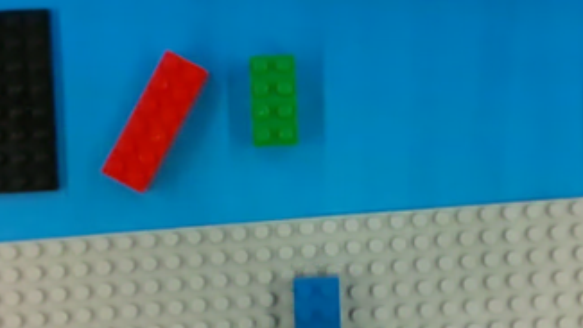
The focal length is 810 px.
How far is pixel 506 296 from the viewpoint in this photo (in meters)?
0.288

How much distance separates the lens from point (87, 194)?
293mm

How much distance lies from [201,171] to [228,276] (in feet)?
0.128

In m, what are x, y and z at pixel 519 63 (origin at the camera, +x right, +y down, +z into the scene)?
(0.082, -0.036, 0.287)

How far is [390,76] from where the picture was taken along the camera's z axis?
0.947ft

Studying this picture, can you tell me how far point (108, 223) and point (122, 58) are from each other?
5.9cm

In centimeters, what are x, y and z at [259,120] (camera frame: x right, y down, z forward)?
(-1.1, -1.5, 28.3)

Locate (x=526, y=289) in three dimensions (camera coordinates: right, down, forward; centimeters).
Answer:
(8.4, 4.5, 28.8)

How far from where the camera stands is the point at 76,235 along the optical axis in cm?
29.3

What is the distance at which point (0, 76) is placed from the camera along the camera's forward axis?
0.290 meters

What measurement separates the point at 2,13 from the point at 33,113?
0.122 ft

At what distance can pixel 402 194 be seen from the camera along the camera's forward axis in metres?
0.289

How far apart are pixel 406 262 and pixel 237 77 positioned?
90mm

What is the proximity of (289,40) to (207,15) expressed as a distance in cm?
3.1

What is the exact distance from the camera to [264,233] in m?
0.289

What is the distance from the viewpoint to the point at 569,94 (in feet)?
0.941

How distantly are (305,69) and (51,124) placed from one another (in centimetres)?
9.2

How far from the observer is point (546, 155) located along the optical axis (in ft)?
0.943
